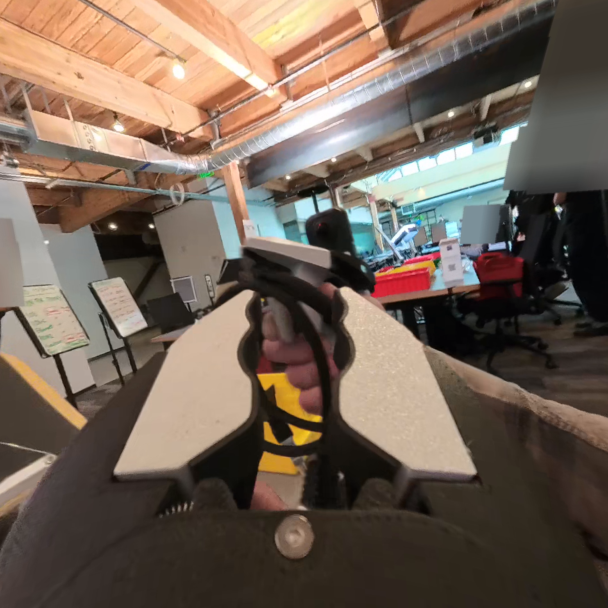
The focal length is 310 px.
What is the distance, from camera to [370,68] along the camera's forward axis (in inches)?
140.09

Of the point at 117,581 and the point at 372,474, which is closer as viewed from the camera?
the point at 117,581

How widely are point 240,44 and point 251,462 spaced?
13.637ft

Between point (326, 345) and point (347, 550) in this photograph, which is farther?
point (326, 345)

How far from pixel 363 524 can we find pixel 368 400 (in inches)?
1.19

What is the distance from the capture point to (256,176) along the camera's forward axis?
5.041 meters

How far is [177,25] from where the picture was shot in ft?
8.404

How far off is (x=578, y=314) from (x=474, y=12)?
10.097 ft

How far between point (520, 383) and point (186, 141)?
5.149m

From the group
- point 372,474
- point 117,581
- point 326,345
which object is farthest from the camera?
point 326,345

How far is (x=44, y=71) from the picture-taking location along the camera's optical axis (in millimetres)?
2750

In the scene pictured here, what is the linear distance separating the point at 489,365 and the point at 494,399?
2.423 meters

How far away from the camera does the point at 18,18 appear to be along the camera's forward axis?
8.482 ft

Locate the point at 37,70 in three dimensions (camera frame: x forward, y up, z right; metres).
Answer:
(2.704, 1.962, -2.250)

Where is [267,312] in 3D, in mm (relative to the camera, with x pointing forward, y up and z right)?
(221, -7, -26)

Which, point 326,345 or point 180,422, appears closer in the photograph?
point 180,422

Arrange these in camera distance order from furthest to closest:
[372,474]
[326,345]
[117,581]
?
[326,345], [372,474], [117,581]

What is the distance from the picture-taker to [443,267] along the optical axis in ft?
6.203

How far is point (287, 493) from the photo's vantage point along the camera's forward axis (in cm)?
47.7

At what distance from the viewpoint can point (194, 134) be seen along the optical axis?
4.326 metres

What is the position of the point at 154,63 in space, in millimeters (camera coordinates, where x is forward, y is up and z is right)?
(3437, 2541, -1596)

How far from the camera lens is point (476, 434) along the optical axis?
6.8 centimetres
